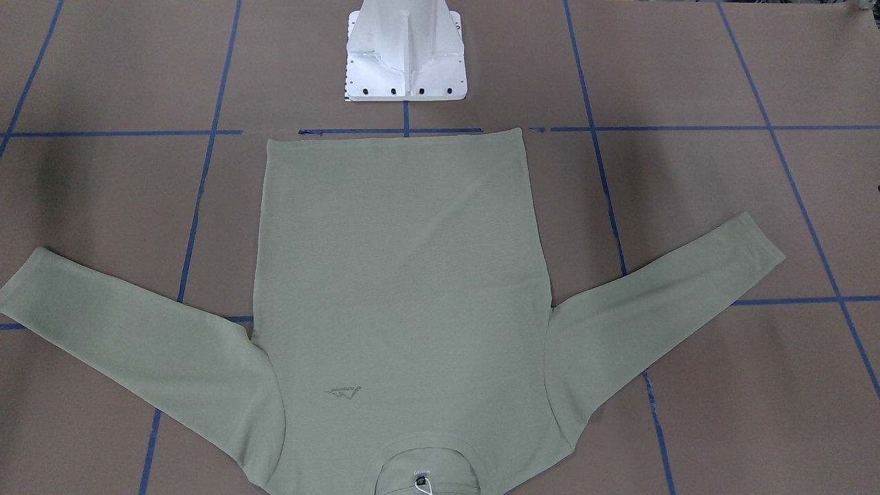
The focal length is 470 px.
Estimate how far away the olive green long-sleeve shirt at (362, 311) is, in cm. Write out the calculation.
Physical size ~ 117.2 cm
Edges: (27, 311), (698, 311)
Size in pixels = 698 - 27 = 671 px
Depth = focal length * physical size / size in pixels = 470 * 117.2 / 671 = 82.1 cm
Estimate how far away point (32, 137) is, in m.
0.947
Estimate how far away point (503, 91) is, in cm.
106.1
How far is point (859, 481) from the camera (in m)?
0.752
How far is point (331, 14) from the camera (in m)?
1.131
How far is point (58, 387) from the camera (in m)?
0.757
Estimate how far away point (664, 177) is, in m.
0.980
